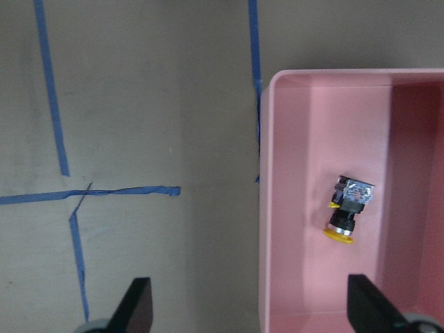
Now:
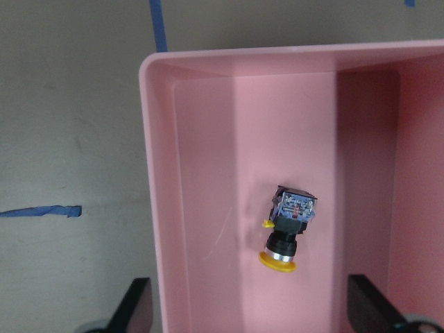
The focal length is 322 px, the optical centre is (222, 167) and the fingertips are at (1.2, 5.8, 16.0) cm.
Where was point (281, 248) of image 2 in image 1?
[344, 224]
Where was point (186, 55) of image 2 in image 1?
[299, 72]
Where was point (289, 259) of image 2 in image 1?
[349, 233]
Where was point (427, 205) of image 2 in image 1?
out of view
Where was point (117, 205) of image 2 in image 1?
[209, 187]
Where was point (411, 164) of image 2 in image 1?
out of view
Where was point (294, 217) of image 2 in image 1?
[356, 200]
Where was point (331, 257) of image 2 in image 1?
[379, 234]
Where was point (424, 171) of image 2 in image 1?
out of view
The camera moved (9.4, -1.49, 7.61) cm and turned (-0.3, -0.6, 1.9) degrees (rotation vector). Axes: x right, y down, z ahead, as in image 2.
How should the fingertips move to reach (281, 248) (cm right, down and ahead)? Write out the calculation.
In image 1: (344, 224)
Lens distortion: small
Without the rotation = (344, 224) rotated by (0.3, 0.6, -1.9) degrees = (350, 218)
Parallax in x = 350 - 281 = 69 px
Pixels from centre = 350 - 222 = 128 px
Depth = (focal length * move right - pixels from centre * move ahead) / parallax = (322 * 9.4 - 128 * 7.61) / 69 = (3026.8 - 974.08) / 69 = 2052.72 / 69 = 29.7 cm
Right of the camera = (x - centre x) * depth / focal length = (281 - 222) * 29.7 / 322 = 5.4 cm
Down from the camera = (y - centre y) * depth / focal length = (248 - 167) * 29.7 / 322 = 7.5 cm
Offset = (right, down, depth) - fingertips = (5.4, 7.5, 29.7) - (1.2, 5.8, 16.0) = (4.2, 1.7, 13.7) cm
Would closing now pinch that exact spot? no
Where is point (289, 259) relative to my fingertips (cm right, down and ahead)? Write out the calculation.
In image 1: (349, 233)
Lens distortion: small
Without the rotation = (349, 233) rotated by (0.3, 0.6, -1.9) degrees = (355, 227)
Parallax in x = 355 - 289 = 66 px
Pixels from centre = 355 - 222 = 133 px
Depth = (focal length * move right - pixels from centre * move ahead) / parallax = (322 * 9.4 - 133 * 7.61) / 66 = (3026.8 - 1012.13) / 66 = 2014.67 / 66 = 30.5 cm
Right of the camera = (x - centre x) * depth / focal length = (289 - 222) * 30.5 / 322 = 6.3 cm
Down from the camera = (y - centre y) * depth / focal length = (259 - 167) * 30.5 / 322 = 8.7 cm
Offset = (right, down, depth) - fingertips = (6.3, 8.7, 30.5) - (1.2, 5.8, 16.0) = (5.1, 2.9, 14.5) cm
Would closing now pinch that exact spot? no
